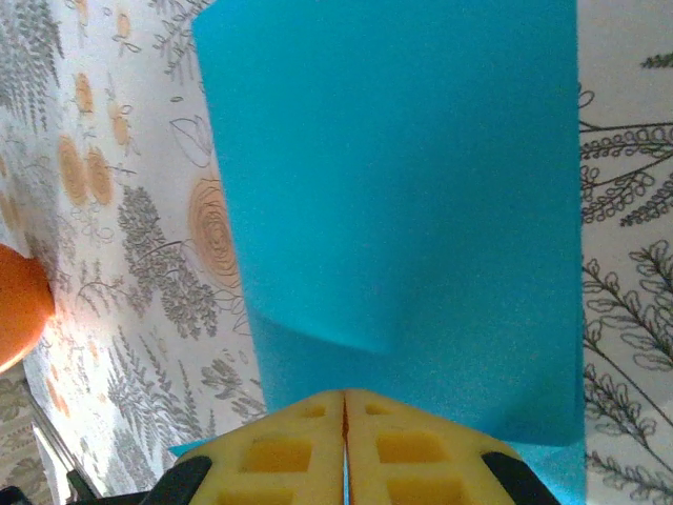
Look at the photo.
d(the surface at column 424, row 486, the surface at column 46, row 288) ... 37.3 centimetres
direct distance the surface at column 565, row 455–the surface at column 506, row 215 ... 4.9 centimetres
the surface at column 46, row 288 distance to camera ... 33.3 centimetres
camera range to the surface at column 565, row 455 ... 8.0 centimetres
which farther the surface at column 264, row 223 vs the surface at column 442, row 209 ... the surface at column 264, row 223
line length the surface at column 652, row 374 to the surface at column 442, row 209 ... 4.6 centimetres
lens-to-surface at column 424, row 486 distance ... 5.8 centimetres
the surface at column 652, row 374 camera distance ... 6.7 centimetres
